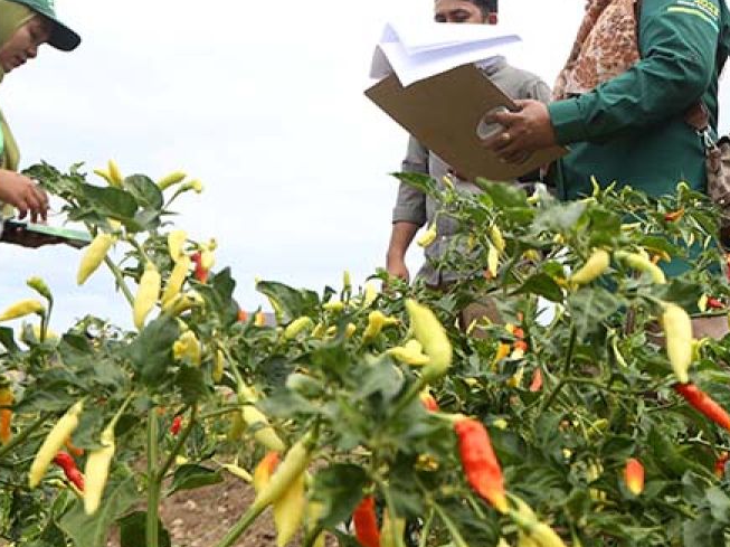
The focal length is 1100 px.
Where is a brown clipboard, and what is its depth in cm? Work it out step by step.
Pixel: (455, 119)
Edge pixels: (381, 78), (541, 166)
Span in the image = √((541 − 381)² + (166 − 78)²) = 183 px
Actual span ≈ 28.0 cm
Distance from the camera = focal length × actual span ÷ span in the image = 1100 × 28.0 ÷ 183 = 168.3 cm
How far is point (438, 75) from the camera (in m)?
1.607
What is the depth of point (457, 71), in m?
1.607
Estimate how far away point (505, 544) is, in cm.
80.5
